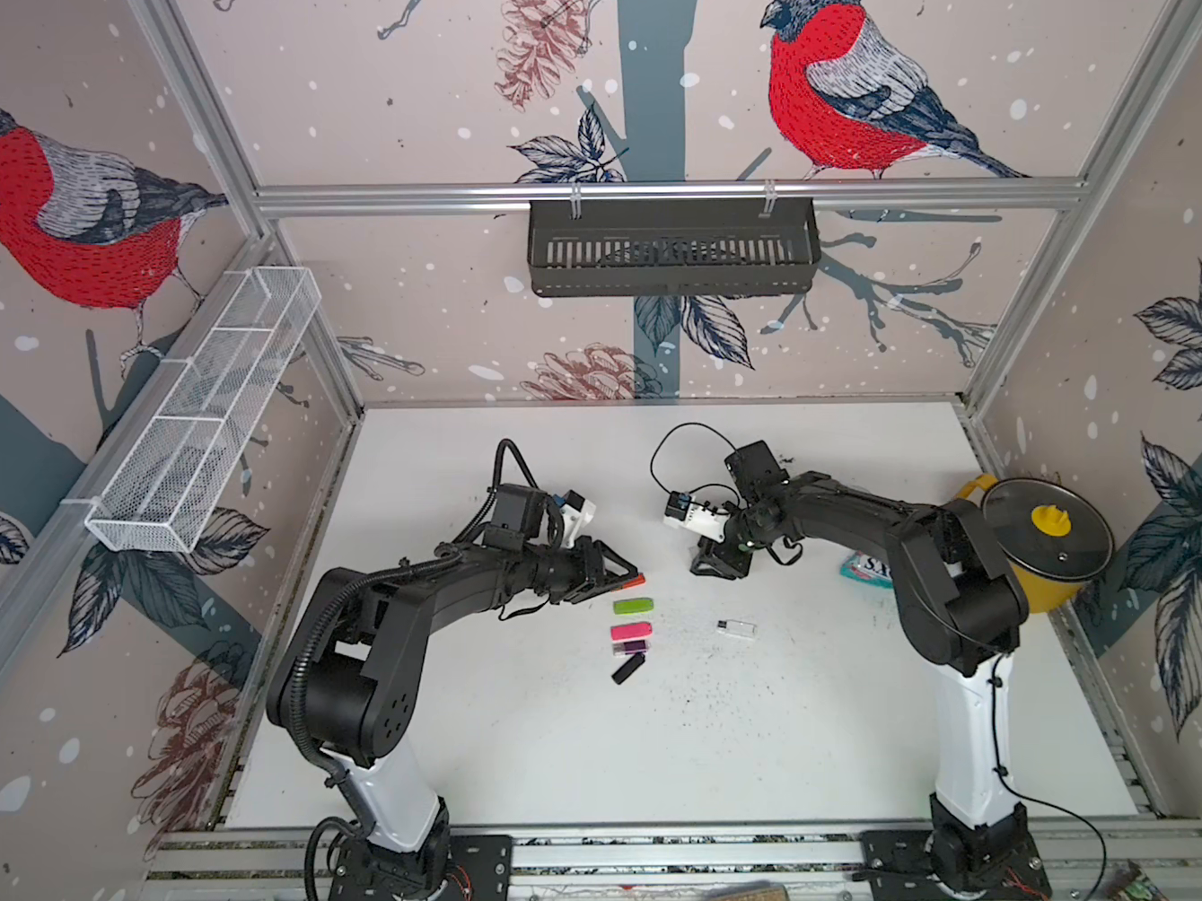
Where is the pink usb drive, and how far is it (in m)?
(618, 632), 0.939 m
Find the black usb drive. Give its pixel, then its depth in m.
(626, 670), 0.900 m
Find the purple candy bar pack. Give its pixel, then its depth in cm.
(1133, 890), 71.9 cm
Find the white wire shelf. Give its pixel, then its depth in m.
(155, 510), 0.700 m
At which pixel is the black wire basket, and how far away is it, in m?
(577, 247), 0.960 m
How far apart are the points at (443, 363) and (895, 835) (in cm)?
100.8
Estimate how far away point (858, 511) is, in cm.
66.3
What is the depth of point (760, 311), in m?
1.140
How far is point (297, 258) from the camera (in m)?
1.031
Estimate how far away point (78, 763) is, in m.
0.662
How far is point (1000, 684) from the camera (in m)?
0.584
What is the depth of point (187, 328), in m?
0.826
